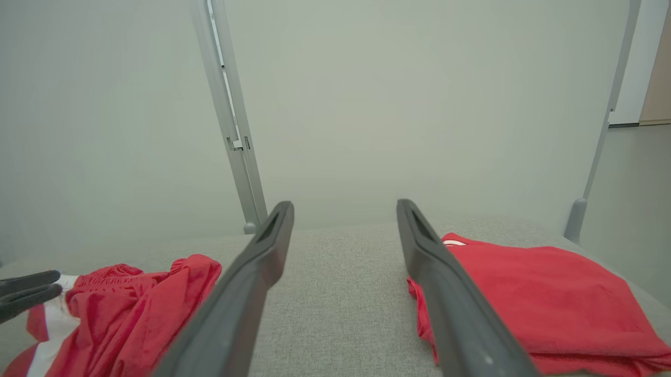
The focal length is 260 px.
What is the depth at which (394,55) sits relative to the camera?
62.8 centimetres

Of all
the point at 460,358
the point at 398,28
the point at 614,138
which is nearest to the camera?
the point at 460,358

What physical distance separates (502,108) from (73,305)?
866 millimetres

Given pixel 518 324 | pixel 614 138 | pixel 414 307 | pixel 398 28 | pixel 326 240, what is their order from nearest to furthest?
pixel 518 324 < pixel 414 307 < pixel 326 240 < pixel 398 28 < pixel 614 138

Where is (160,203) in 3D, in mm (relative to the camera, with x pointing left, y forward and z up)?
(539, 782, -50)

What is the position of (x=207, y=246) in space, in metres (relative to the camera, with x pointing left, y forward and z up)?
(0.229, 0.458, -0.106)

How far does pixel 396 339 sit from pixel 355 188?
52.0 cm

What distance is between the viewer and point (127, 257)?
0.440 metres

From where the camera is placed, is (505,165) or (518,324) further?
(505,165)

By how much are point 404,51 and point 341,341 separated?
0.630m

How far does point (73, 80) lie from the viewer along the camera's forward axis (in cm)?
65.6

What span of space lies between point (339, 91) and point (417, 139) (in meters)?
0.243

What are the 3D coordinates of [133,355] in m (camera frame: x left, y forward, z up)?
(0.159, 0.195, -0.132)

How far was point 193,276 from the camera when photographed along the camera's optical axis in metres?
0.275

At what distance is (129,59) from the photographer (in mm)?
640

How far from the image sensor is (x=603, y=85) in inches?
25.07

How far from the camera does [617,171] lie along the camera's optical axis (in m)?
0.747

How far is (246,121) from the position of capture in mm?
692

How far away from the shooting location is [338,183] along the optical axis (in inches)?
29.44

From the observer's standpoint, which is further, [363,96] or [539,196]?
[539,196]

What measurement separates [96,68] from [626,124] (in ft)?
4.754

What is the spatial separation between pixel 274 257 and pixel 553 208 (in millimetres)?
959

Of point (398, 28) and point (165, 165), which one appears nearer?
point (398, 28)
